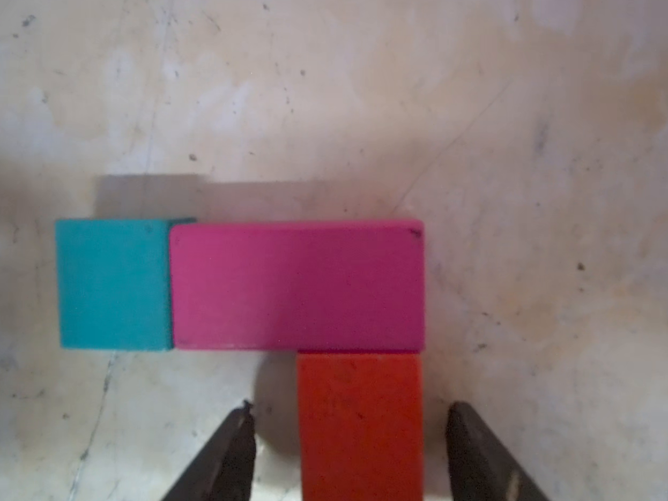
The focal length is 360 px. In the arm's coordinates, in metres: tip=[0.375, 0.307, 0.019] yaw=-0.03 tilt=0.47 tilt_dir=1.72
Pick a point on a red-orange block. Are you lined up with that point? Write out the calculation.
Red-orange block: at (360, 443)
Spot straight below the gripper: (346, 438)
Error right in the image ≈ 0.004 m
Error up in the image ≈ 0.004 m
Image right, in the arm's axes = (cos(yaw), sin(yaw)) = (cos(-0.03), sin(-0.03)) = (1.000, -0.030)
Image up, in the arm's axes = (-sin(yaw), cos(yaw)) = (0.030, 1.000)
Move = error right * image right + error up * image up = 0.004 * (1.000, -0.030) + 0.004 * (0.030, 1.000) = (0.004, 0.004) m
Target = tip + move = (0.375, 0.307) + (0.004, 0.004) = (0.379, 0.311) m
Length of the move = sqrt(0.004^2 + 0.004^2) = 0.006 m
Lined up (within 0.02 m)? 0.006 < 0.02, so yes
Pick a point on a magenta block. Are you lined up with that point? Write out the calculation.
Magenta block: at (298, 285)
Spot straight below the gripper: (346, 438)
Error right in the image ≈ -0.010 m
Error up in the image ≈ 0.039 m
Image right, in the arm's axes = (cos(yaw), sin(yaw)) = (cos(-0.03), sin(-0.03)) = (1.000, -0.030)
Image up, in the arm's axes = (-sin(yaw), cos(yaw)) = (0.030, 1.000)
Move = error right * image right + error up * image up = -0.010 * (1.000, -0.030) + 0.039 * (0.030, 1.000) = (-0.009, 0.039) m
Target = tip + move = (0.375, 0.307) + (-0.009, 0.039) = (0.366, 0.346) m
Length of the move = sqrt((-0.009)^2 + 0.039^2) = 0.040 m
Lined up (within 0.02 m)? 0.040 >= 0.02, so no
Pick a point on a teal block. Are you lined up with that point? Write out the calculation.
Teal block: at (113, 283)
Spot straight below the gripper: (346, 438)
Error right in the image ≈ -0.055 m
Error up in the image ≈ 0.038 m
Image right, in the arm's axes = (cos(yaw), sin(yaw)) = (cos(-0.03), sin(-0.03)) = (1.000, -0.030)
Image up, in the arm's axes = (-sin(yaw), cos(yaw)) = (0.030, 1.000)
Move = error right * image right + error up * image up = -0.055 * (1.000, -0.030) + 0.038 * (0.030, 1.000) = (-0.054, 0.040) m
Target = tip + move = (0.375, 0.307) + (-0.054, 0.040) = (0.321, 0.347) m
Length of the move = sqrt((-0.054)^2 + 0.040^2) = 0.067 m
Lined up (within 0.02 m)? 0.067 >= 0.02, so no
